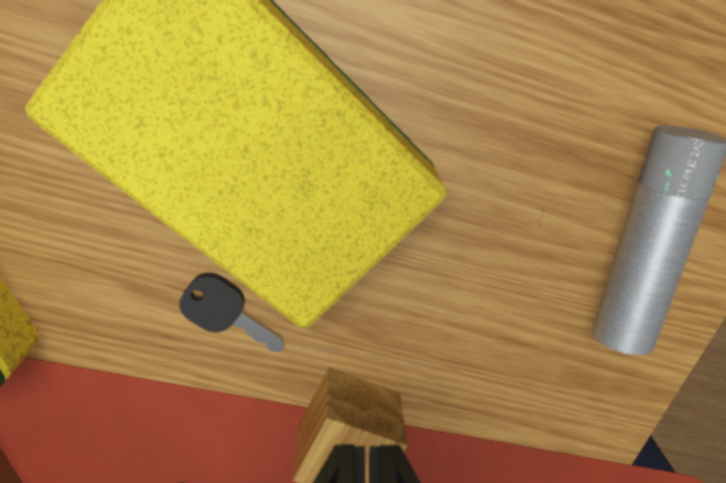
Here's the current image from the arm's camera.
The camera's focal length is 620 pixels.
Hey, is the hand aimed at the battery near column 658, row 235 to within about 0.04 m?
no
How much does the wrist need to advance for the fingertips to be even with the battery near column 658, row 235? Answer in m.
0.062 m
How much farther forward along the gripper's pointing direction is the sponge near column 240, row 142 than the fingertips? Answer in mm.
49 mm
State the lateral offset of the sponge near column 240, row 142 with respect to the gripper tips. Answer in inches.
1.2 in left
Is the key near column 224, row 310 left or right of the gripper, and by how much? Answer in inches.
1.9 in left
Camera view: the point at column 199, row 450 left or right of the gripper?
left
